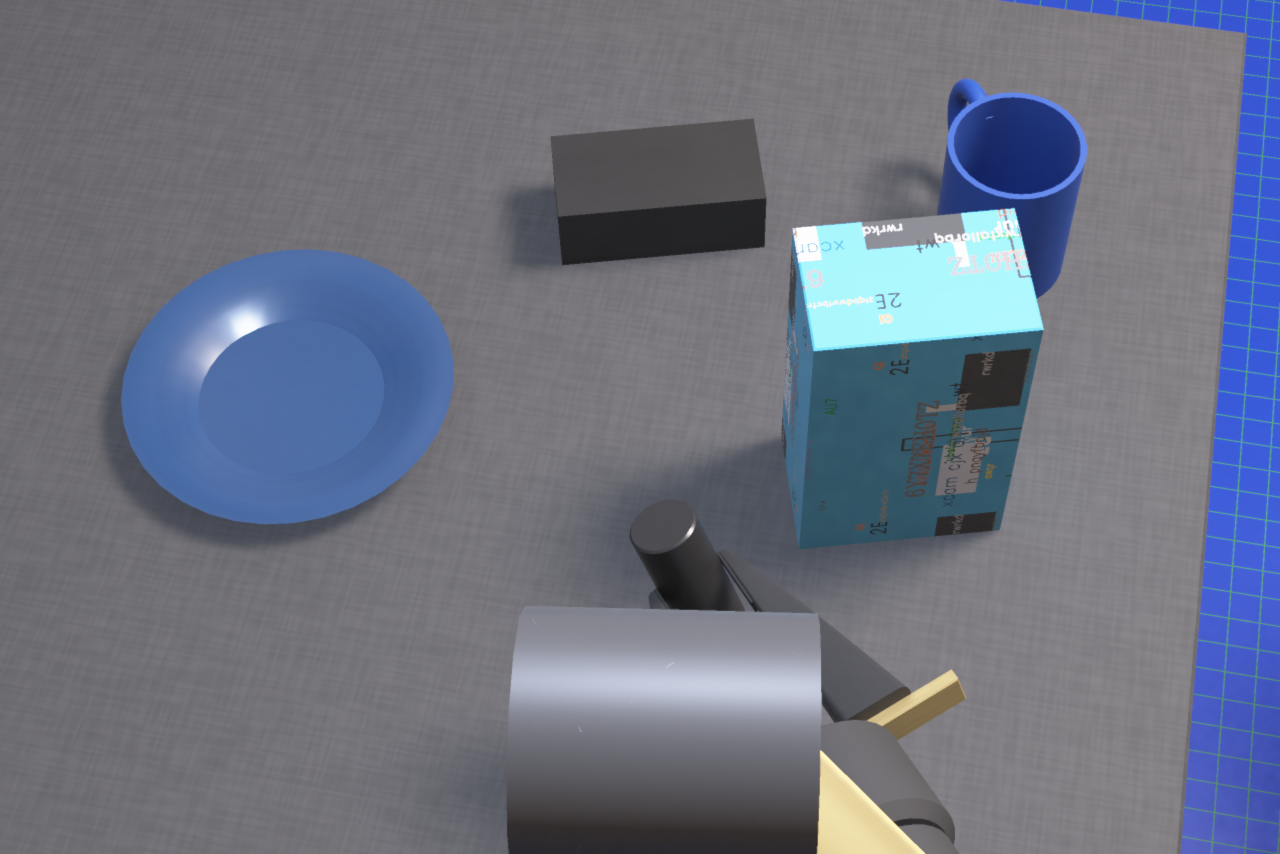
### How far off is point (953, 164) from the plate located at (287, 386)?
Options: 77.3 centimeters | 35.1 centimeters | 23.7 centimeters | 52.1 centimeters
35.1 centimeters

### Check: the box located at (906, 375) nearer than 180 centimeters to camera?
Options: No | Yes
Yes

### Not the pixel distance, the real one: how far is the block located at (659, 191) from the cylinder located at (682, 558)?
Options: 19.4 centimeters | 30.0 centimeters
30.0 centimeters

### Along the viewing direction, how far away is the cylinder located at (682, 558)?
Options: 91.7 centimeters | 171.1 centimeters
91.7 centimeters

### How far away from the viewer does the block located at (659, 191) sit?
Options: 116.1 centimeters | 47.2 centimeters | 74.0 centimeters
116.1 centimeters

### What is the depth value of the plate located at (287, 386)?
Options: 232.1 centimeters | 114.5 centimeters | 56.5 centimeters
114.5 centimeters

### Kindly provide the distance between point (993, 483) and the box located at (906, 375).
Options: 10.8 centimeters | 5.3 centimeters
10.8 centimeters

